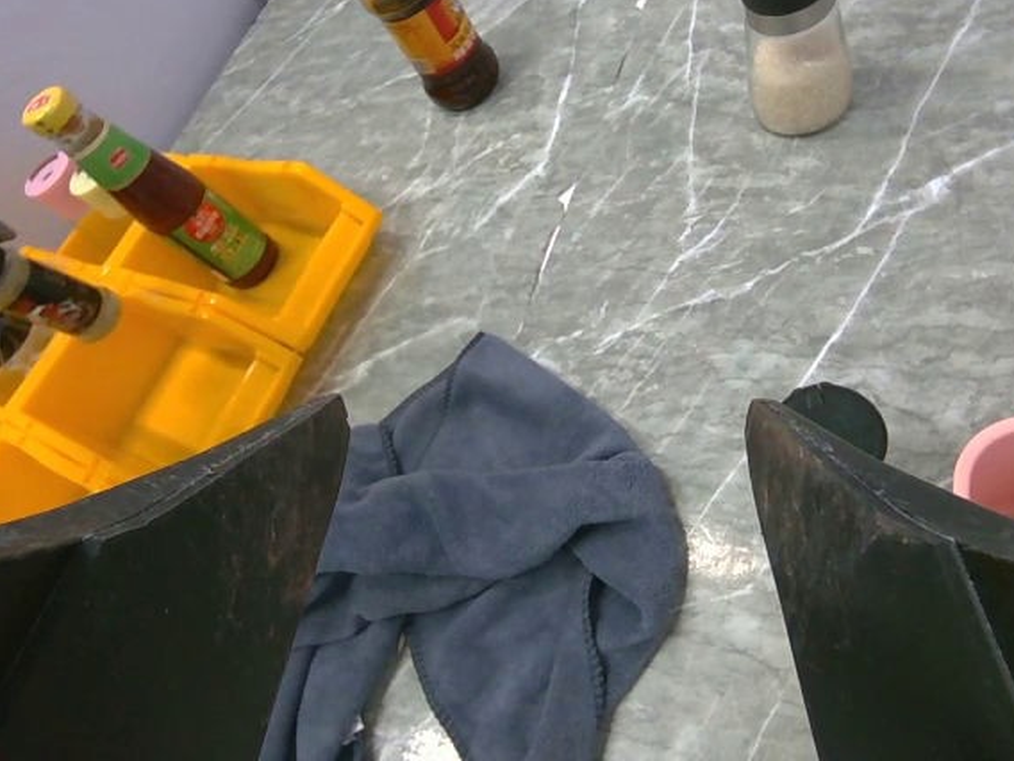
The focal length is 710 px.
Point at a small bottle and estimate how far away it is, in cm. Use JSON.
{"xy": [163, 193], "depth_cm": 49.1}
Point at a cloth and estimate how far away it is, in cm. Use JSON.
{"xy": [504, 533], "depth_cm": 36.2}
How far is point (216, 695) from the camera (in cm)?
9.7
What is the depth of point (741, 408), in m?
0.38
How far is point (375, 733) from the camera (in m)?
0.37
